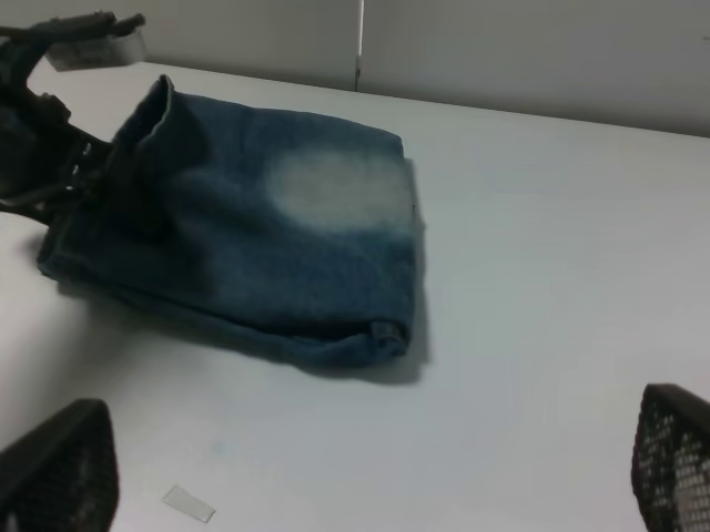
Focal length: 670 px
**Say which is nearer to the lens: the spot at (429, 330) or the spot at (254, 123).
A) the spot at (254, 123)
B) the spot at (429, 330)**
B

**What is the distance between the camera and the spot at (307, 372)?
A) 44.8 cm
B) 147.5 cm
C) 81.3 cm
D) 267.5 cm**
A

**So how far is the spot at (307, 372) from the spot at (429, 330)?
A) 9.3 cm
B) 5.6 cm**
A

